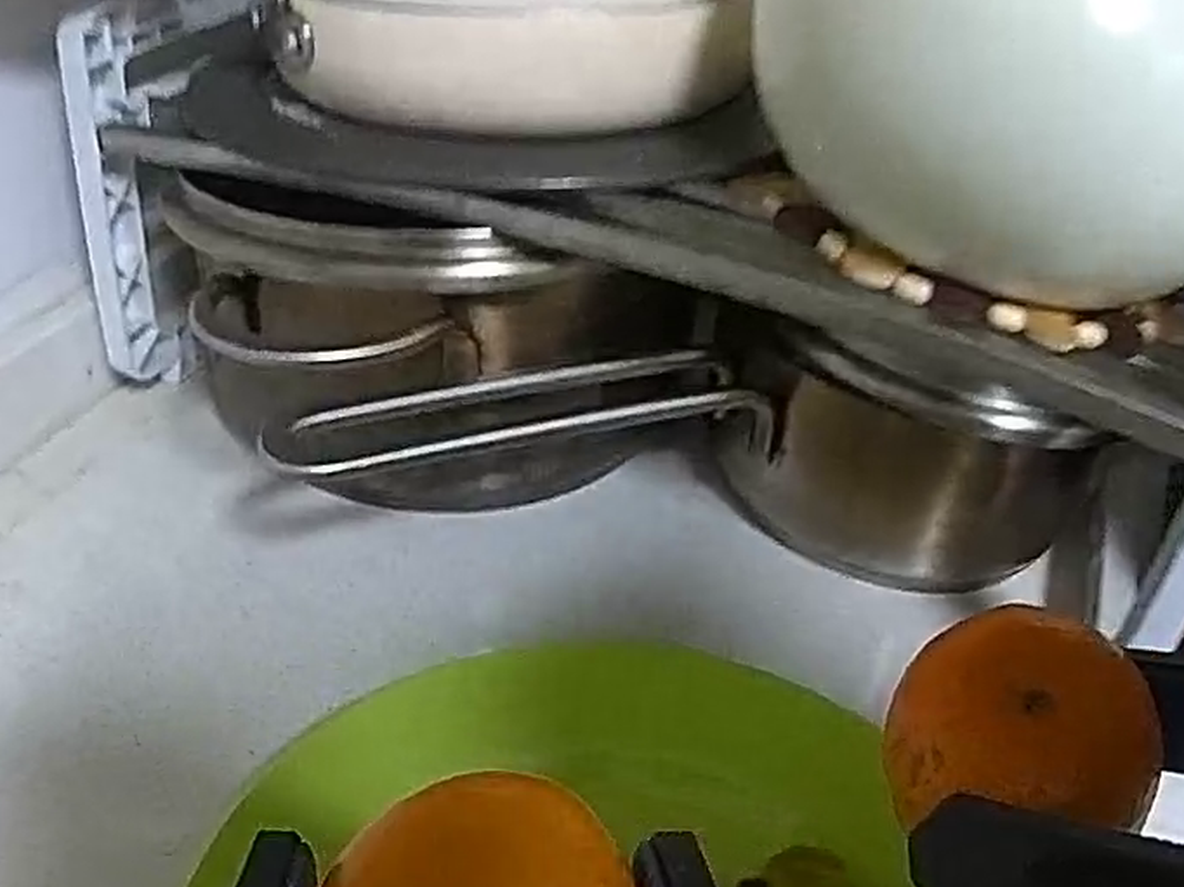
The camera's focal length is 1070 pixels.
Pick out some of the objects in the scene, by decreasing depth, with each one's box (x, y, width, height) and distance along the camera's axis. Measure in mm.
1. stainless steel pot: [262, 325, 835, 267]; 335 mm
2. stainless steel pot: [158, 179, 536, 333]; 327 mm

